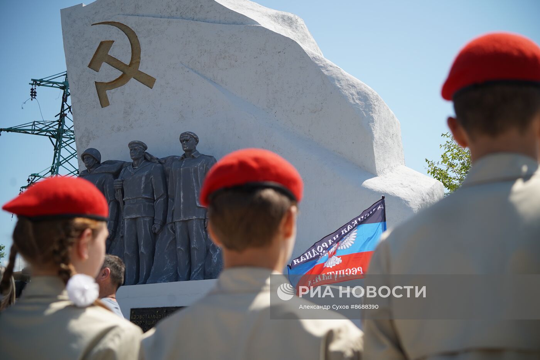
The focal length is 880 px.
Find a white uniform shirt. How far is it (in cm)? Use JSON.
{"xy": [249, 327], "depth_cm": 174.7}
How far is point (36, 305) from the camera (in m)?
1.872
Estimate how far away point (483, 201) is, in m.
1.694
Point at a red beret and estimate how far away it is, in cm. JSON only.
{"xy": [252, 173], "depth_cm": 177.4}
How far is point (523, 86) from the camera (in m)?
1.704
